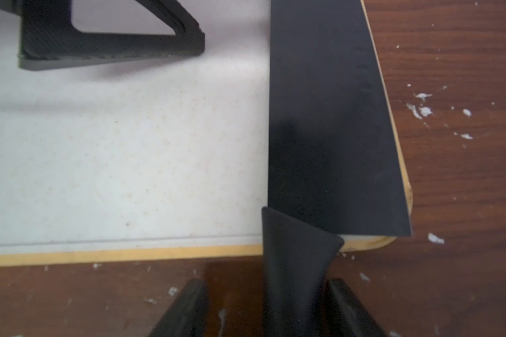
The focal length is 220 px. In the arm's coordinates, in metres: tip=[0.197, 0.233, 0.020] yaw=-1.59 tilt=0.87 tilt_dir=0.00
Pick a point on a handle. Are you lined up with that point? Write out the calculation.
Handle: at (292, 267)
Where the gripper would land if lowered vertically: (256, 283)
Offset right in the picture ≈ 0.016 m
Offset up in the picture ≈ 0.006 m
Picture right, in the arm's axes = (cos(yaw), sin(yaw)) = (cos(-1.59), sin(-1.59)) = (-0.019, -1.000)
Picture up, in the arm's axes = (-sin(yaw), cos(yaw)) = (1.000, -0.019)
Move = offset right * picture right + offset up * picture up = 0.016 * (-0.019, -1.000) + 0.006 * (1.000, -0.019) = (0.006, -0.016) m
Target = tip + move = (0.197, 0.233) + (0.006, -0.016) = (0.203, 0.217) m
Length of the move = sqrt(0.006^2 + (-0.016)^2) = 0.017 m
Lined up (within 0.02 m)? 0.017 < 0.02, so yes
